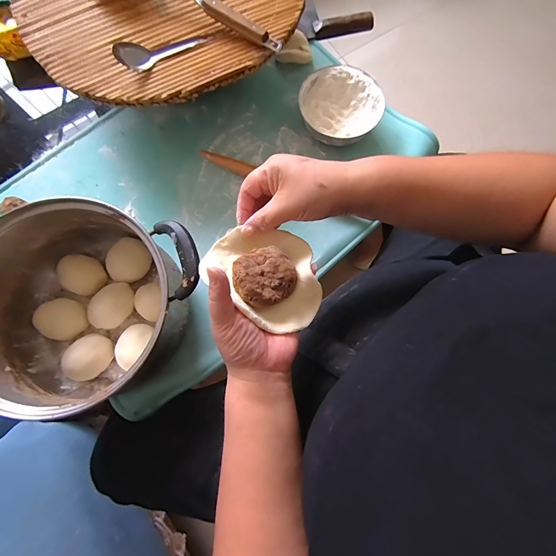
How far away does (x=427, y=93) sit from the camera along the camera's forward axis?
156.1 centimetres

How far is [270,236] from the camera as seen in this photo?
0.31 meters

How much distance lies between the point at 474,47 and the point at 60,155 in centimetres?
181.1

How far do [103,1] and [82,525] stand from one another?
850 millimetres

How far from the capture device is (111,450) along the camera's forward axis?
0.43 meters

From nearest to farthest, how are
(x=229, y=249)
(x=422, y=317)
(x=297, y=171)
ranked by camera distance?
(x=422, y=317)
(x=297, y=171)
(x=229, y=249)

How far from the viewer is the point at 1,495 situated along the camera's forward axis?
1.637 ft

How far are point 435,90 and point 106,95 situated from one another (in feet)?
5.56

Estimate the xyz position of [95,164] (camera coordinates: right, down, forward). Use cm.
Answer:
(-33.1, -20.6, 55.8)

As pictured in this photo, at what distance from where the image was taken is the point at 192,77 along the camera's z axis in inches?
17.35

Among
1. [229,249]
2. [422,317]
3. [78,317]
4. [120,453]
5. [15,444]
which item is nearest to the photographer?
[422,317]

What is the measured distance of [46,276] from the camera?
1.625 ft

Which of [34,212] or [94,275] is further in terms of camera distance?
[94,275]

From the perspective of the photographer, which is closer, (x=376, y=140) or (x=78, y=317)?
(x=78, y=317)

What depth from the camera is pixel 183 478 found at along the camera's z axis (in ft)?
1.33

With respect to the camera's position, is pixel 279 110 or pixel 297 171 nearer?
pixel 297 171

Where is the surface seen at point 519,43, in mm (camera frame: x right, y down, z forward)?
(1133, -1098, 1405)

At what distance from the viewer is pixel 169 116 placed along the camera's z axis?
582mm

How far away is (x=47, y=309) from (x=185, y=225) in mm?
243

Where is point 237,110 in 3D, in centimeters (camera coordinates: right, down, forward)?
(-7.6, -31.9, 58.3)

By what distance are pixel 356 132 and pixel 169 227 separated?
36.6cm

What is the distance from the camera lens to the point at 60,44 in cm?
45.9

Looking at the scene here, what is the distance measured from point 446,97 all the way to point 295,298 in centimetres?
181.1
